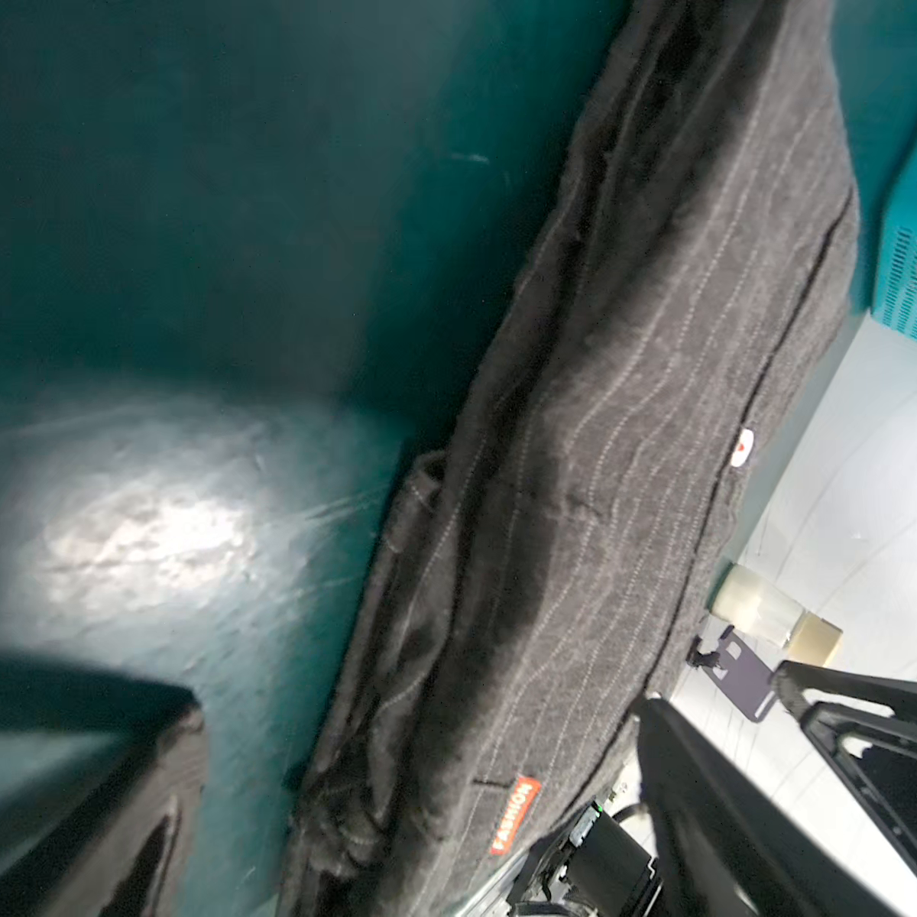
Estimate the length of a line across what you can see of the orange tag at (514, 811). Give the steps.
Actual span ≈ 2.3 cm
Endpoints: (493, 854), (531, 779)
Apparent span = √((531 - 493)² + (854 - 779)²) = 84 px
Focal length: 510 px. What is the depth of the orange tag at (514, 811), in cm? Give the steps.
Depth = focal length · actual span / apparent span = 510 · 2.3 / 84 = 14.0 cm
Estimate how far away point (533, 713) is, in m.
0.130
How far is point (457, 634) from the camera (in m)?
0.104
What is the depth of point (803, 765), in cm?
61.1
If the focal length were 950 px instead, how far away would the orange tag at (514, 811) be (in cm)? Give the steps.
Depth = focal length · actual span / apparent span = 950 · 2.3 / 84 = 26.0 cm
